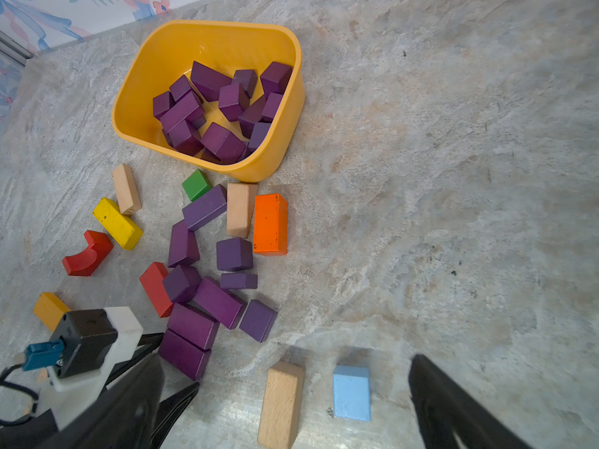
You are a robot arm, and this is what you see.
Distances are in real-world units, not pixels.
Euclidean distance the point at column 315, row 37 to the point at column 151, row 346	0.433 m
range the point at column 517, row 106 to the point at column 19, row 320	0.741 m
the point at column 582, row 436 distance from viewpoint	0.204 m
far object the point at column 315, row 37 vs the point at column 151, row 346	The point at column 315, row 37
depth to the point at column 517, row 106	0.267 m
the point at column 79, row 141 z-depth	0.462 m
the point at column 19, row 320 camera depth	0.397 m
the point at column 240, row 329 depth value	0.294 m
